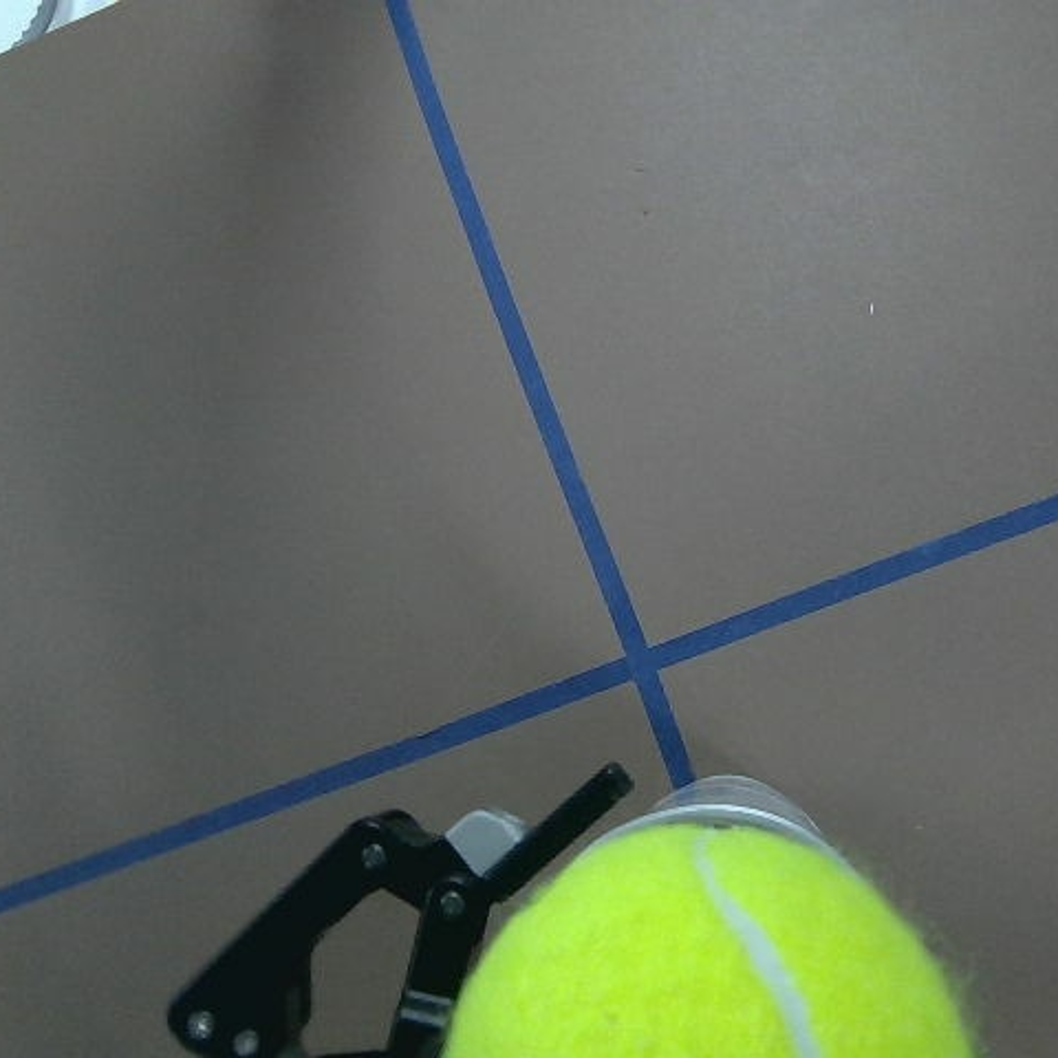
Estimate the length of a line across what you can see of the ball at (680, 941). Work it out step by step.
True size ~ 5.9 cm
Edges: (494, 941), (920, 941)
Size in pixels = 920 - 494 = 426 px
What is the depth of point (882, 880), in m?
0.397
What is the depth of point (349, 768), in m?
0.433
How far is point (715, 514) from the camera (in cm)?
43.0
